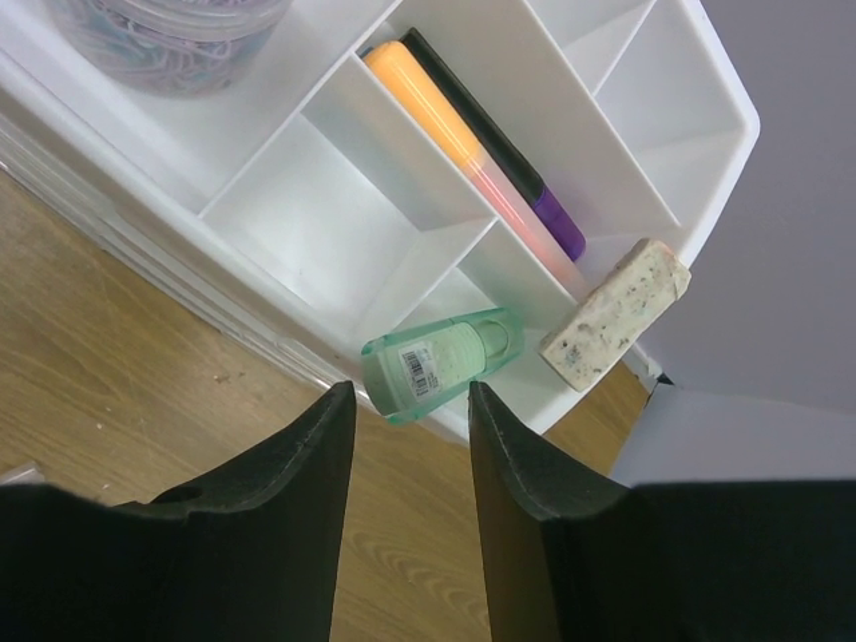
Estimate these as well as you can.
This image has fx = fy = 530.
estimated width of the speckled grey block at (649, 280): 0.021 meters
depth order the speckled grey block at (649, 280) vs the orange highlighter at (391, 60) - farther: The speckled grey block
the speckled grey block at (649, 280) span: 0.053 meters
